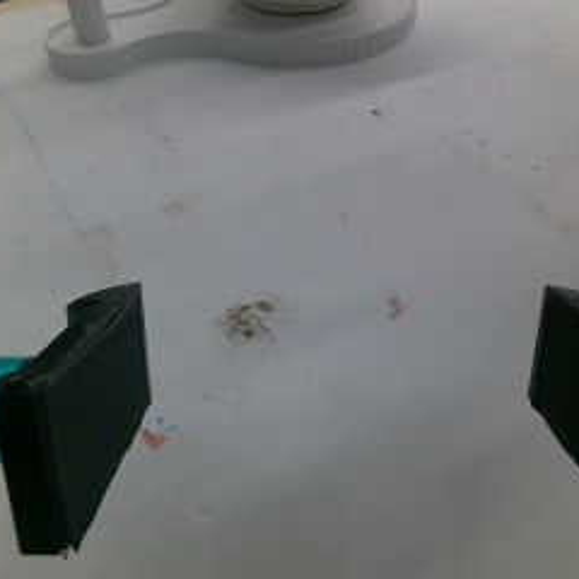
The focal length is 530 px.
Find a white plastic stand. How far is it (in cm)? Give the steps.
Pixel: (100, 47)
Endpoints: (47, 39), (401, 39)
Size in the image = 401 - 47 = 354 px
Actual size ~ 23.1 cm
Distance from the camera = focal length * actual size / size in the image = 530 * 23.1 / 354 = 34.6 cm
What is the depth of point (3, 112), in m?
0.297
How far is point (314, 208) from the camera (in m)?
0.242
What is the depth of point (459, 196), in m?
0.249
